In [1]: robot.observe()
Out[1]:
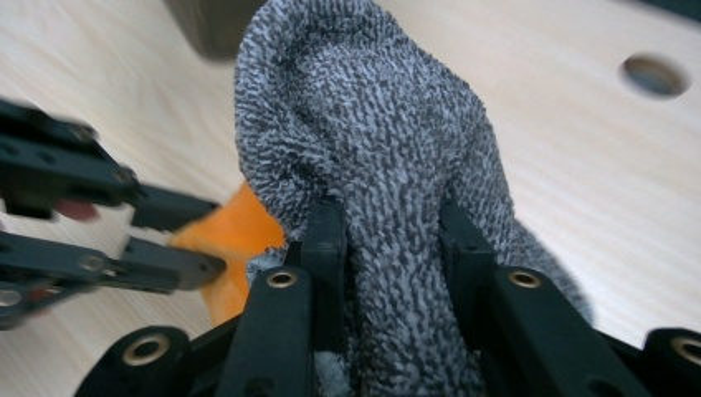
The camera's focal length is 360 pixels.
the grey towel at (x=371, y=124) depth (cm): 8.4
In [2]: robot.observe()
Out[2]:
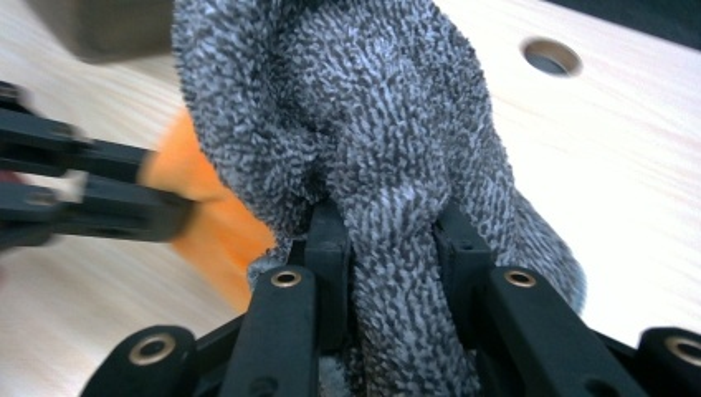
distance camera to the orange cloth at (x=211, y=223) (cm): 11.8
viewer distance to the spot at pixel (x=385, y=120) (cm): 7.5
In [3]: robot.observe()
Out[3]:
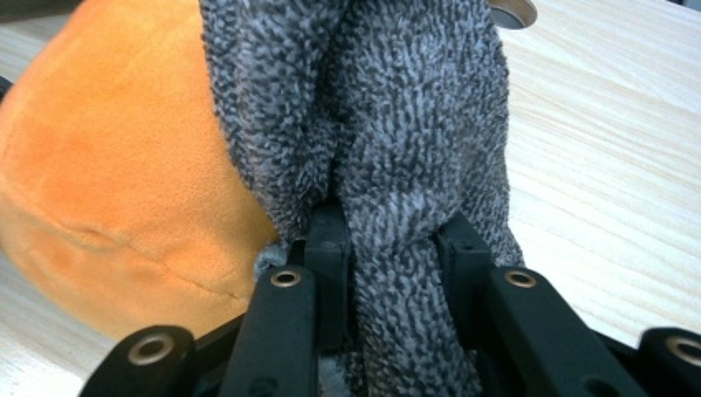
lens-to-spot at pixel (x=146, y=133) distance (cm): 9.7
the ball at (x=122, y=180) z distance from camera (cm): 9.5
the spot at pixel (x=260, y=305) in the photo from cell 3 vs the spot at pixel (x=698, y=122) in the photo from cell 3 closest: spot at pixel (x=260, y=305) in the photo from cell 3
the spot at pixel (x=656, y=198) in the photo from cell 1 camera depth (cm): 23.9
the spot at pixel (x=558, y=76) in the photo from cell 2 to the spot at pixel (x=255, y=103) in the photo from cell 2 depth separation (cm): 21.6
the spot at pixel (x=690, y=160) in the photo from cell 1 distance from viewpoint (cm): 25.2
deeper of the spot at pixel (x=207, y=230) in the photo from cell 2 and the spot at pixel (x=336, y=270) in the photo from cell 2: spot at pixel (x=207, y=230) in the photo from cell 2
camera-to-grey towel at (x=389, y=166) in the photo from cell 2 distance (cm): 7.6
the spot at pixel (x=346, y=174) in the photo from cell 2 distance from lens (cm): 7.9
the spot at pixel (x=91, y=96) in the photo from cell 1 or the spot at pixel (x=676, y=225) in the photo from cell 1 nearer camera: spot at pixel (x=676, y=225) in the photo from cell 1
